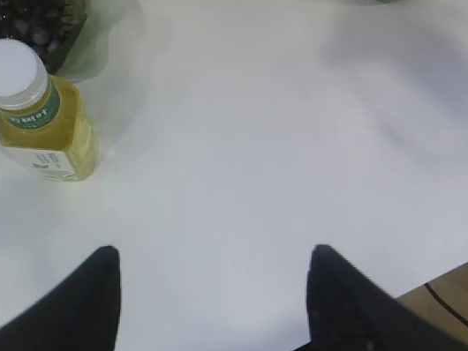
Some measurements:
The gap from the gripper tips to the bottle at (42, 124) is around 23.3 centimetres.
